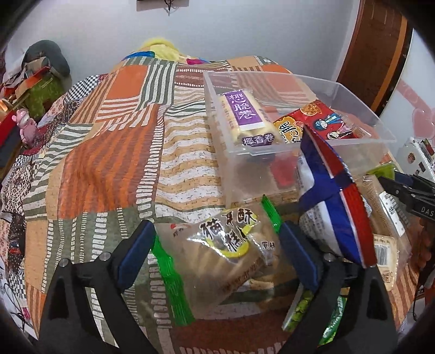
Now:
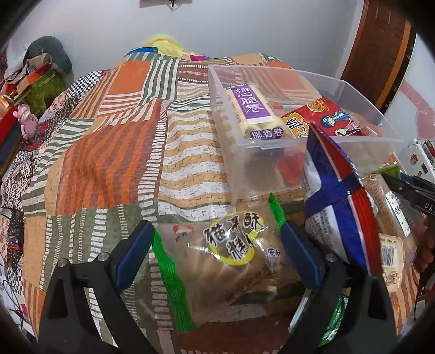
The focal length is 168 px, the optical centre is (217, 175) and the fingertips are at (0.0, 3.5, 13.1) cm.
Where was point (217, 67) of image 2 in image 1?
[212, 73]
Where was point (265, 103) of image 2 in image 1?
[257, 109]
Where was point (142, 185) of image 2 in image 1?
[140, 189]
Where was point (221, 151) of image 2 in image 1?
[216, 156]
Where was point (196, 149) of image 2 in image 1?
[192, 154]
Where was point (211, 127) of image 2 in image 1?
[206, 132]
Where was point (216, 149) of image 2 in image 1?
[211, 153]
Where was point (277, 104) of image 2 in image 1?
[272, 107]
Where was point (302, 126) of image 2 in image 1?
[295, 130]
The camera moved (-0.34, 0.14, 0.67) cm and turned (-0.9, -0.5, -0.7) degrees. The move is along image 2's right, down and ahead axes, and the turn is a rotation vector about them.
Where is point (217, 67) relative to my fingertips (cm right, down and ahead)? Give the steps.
Match in image 1: (212, 73)
Lens distortion: too large to triangulate
Estimated depth ≈ 17.6 cm
Right of the camera ≈ -0.1 cm
Down from the camera ≈ -13.4 cm
Offset = (right, down, depth) - fingertips = (-0.1, -13.4, 17.6) - (0.0, 3.5, 13.1) = (-0.1, -16.9, 4.5) cm
Would closing now pinch that exact spot? no
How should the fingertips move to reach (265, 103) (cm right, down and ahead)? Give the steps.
Match in image 1: (257, 109)
Lens distortion: small
With the camera's turn undone = (257, 109) rotated by (0.9, 0.5, 0.7) degrees = (260, 106)
Disparity in x = 260 - 265 = -5 px, too small to triangulate
Estimated depth ≈ 13.9 cm
Right of the camera ≈ 4.4 cm
Down from the camera ≈ -6.6 cm
Offset = (right, down, depth) - fingertips = (4.4, -6.6, 13.9) - (0.0, 3.5, 13.1) = (4.4, -10.1, 0.8) cm
Would closing now pinch that exact spot? no
